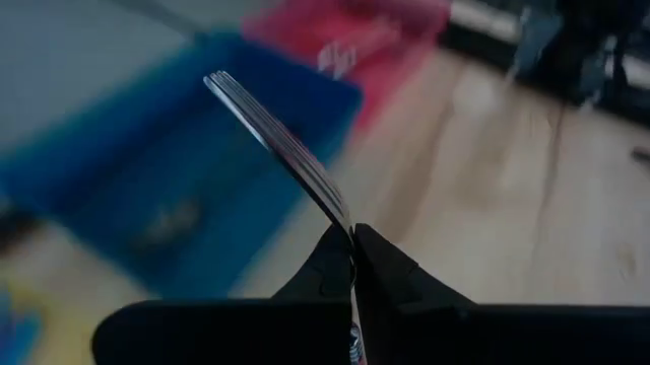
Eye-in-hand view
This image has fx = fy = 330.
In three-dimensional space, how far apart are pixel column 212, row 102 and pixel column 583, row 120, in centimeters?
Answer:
The distance is about 48.2 cm.
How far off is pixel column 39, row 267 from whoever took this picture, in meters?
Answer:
Roughly 0.253 m from the viewpoint.
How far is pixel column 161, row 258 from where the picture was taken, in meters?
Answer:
The depth is 0.268 m.
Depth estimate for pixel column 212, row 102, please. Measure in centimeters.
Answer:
Pixel column 212, row 102 sits about 37.5 cm away.
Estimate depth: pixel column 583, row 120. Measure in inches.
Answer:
The depth is 17.3 in.
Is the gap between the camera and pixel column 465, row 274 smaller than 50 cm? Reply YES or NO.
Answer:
YES.
